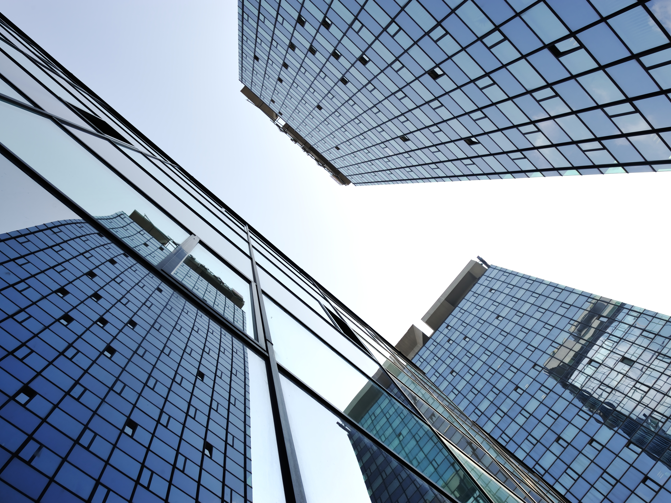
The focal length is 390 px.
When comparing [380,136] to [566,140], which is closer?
[566,140]

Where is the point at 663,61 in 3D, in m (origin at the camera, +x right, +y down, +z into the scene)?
(10.63, -6.16, 12.35)

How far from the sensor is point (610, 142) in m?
17.5

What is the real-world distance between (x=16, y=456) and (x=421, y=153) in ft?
117

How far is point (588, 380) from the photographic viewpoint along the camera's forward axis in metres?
42.3

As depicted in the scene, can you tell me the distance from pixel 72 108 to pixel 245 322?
633 centimetres

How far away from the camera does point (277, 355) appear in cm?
503

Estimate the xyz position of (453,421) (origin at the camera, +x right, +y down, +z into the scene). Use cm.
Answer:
(583, 835, 1913)

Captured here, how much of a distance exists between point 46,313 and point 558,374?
159 ft

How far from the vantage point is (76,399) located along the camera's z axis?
26.6 ft

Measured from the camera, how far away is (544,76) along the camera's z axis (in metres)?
16.6

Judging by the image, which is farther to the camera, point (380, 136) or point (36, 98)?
point (380, 136)

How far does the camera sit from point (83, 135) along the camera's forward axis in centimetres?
621

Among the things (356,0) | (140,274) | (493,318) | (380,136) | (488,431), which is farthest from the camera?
(493,318)

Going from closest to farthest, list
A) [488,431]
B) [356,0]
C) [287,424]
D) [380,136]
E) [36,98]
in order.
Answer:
[287,424] < [36,98] < [356,0] < [380,136] < [488,431]

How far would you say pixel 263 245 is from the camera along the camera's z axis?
62.2 feet

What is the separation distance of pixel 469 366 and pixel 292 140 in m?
51.0

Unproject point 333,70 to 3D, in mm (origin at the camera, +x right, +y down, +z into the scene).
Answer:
(-119, -14396, 31208)

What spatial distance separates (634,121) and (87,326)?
24310 mm

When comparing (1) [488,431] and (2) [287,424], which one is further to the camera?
(1) [488,431]

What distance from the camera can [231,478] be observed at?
804cm

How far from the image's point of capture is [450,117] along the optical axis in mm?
25227

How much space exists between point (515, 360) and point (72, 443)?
54336mm
